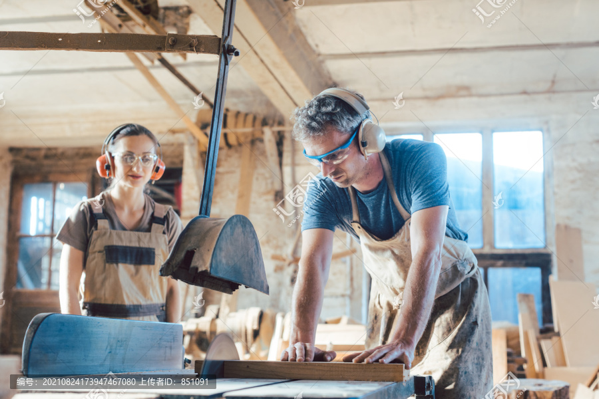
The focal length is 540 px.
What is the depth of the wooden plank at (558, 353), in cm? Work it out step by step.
Edges: (555, 336), (561, 366)
Physical span ≈ 32.0 cm
Span in pixels = √((561 - 555)² + (366 - 336)²) = 31 px
Distance from the camera = focal length · physical span / span in pixels = 540 · 32.0 / 31 = 557.4 cm
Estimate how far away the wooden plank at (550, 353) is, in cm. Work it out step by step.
Edges: (553, 336), (558, 366)
Physical span ≈ 30.7 cm
Span in pixels = √((558 - 553)² + (366 - 336)²) = 30 px
Distance from the camera = focal length · physical span / span in pixels = 540 · 30.7 / 30 = 552.6 cm
